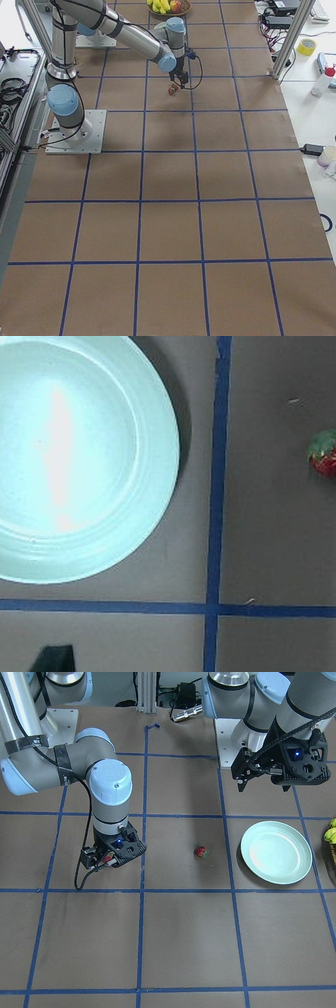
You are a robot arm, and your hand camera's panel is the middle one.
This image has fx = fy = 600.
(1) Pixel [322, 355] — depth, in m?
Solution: 0.406 m.
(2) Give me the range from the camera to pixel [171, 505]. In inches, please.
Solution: 17.5 in.
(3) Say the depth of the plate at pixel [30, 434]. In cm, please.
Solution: 43.0 cm.
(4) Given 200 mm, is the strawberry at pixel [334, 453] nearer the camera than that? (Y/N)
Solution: N.
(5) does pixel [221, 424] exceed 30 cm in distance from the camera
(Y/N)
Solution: Y.
